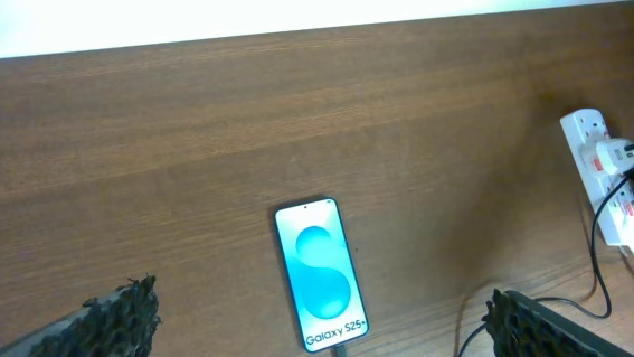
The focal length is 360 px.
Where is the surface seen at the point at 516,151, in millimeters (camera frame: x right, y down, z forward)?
(292, -39, 520)

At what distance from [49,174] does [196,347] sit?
0.759 feet

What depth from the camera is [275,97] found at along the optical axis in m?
0.453

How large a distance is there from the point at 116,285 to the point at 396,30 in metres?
0.475

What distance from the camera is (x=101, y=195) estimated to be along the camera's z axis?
1.257 ft

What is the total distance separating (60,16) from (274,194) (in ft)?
0.903

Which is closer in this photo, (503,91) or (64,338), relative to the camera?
(64,338)

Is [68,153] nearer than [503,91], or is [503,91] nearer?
[68,153]

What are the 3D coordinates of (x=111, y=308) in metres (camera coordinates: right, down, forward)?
(-0.044, 0.028, 0.079)

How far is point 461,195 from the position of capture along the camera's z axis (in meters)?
0.481

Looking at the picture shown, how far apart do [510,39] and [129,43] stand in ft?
1.814

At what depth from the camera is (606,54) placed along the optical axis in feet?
2.031

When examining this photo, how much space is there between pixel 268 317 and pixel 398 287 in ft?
0.512

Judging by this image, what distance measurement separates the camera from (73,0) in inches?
13.58

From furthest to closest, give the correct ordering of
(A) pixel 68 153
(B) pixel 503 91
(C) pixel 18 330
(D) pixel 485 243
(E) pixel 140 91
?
1. (B) pixel 503 91
2. (D) pixel 485 243
3. (E) pixel 140 91
4. (A) pixel 68 153
5. (C) pixel 18 330

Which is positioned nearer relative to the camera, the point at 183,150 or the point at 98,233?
the point at 98,233

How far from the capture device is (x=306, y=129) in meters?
0.453

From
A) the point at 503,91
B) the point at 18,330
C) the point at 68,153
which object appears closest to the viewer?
the point at 18,330

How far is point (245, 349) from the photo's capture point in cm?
37.9

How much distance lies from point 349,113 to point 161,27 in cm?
24.1

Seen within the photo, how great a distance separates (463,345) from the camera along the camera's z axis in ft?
1.420

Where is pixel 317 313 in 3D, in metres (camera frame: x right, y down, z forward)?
(0.000, 0.147, 0.395)

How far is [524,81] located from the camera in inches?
21.93
